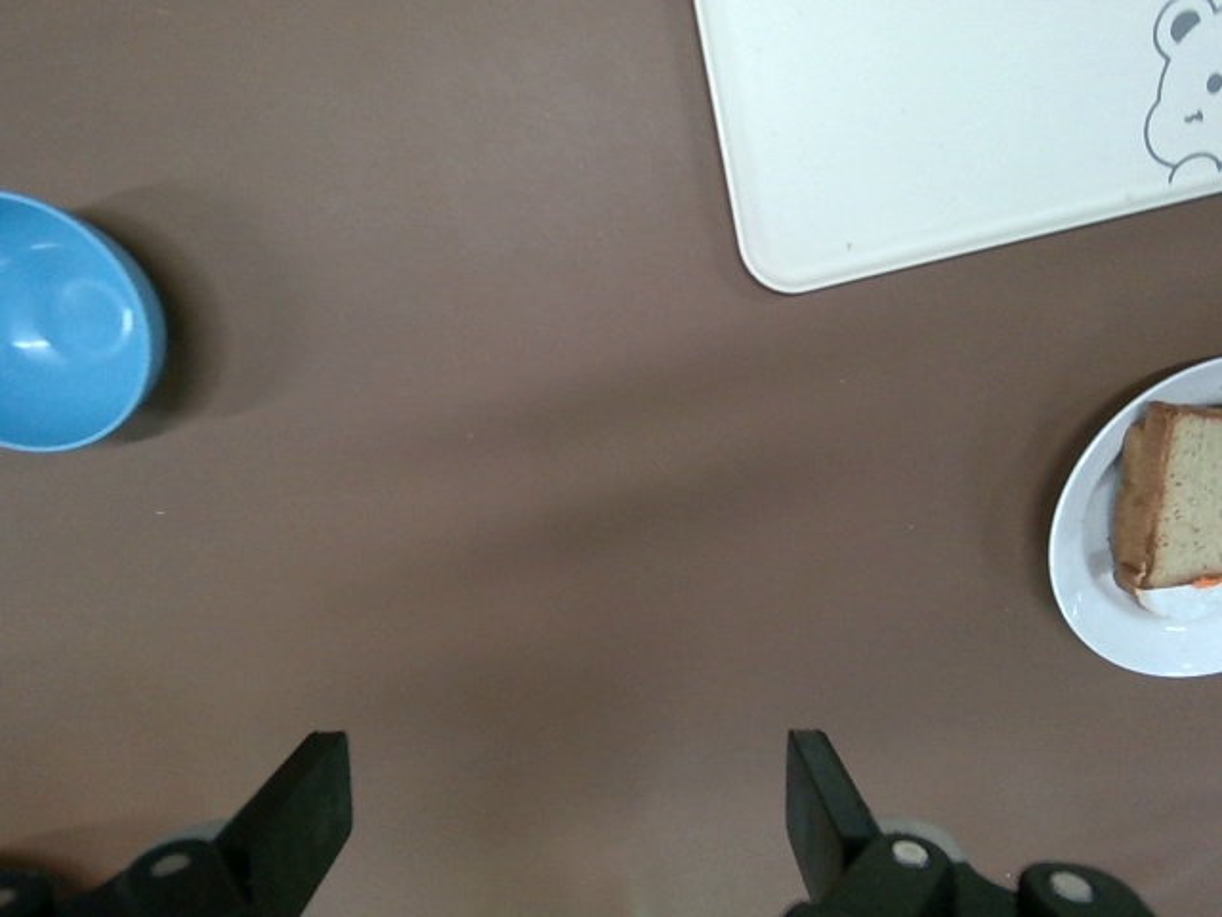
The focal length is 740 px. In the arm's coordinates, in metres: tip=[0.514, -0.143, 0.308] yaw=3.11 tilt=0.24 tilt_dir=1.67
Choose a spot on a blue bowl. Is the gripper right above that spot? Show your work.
Blue bowl: pixel (83, 323)
Going straight down, the gripper lands at: (582, 406)
Gap right in the picture ~ -0.287 m
Gap up in the picture ~ 0.061 m
Picture right, in the arm's axes = (cos(yaw), sin(yaw)) = (cos(3.11), sin(3.11)) = (-1.000, 0.032)
Picture up, in the arm's axes = (-sin(yaw), cos(yaw)) = (-0.032, -1.000)
Move = gap right * picture right + gap up * picture up = -0.287 * (-1.000, 0.032) + 0.061 * (-0.032, -1.000) = (0.285, -0.070) m
Target = tip + move = (0.514, -0.143) + (0.285, -0.070) = (0.799, -0.213) m
Length of the move = sqrt(0.285**2 + (-0.070)**2) = 0.293 m
Lined up (within 0.02 m)? 0.293 >= 0.02, so no
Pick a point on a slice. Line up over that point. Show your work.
Slice: pixel (1169, 501)
Going straight down, the gripper lands at: (582, 406)
Gap right in the picture ~ 0.346 m
Gap up in the picture ~ -0.053 m
Picture right, in the arm's axes = (cos(yaw), sin(yaw)) = (cos(3.11), sin(3.11)) = (-1.000, 0.032)
Picture up, in the arm's axes = (-sin(yaw), cos(yaw)) = (-0.032, -1.000)
Move = gap right * picture right + gap up * picture up = 0.346 * (-1.000, 0.032) + (-0.053) * (-0.032, -1.000) = (-0.344, 0.064) m
Target = tip + move = (0.514, -0.143) + (-0.344, 0.064) = (0.170, -0.079) m
Length of the move = sqrt((-0.344)**2 + 0.064**2) = 0.350 m
Lined up before the move (within 0.02 m)? 0.350 >= 0.02, so no
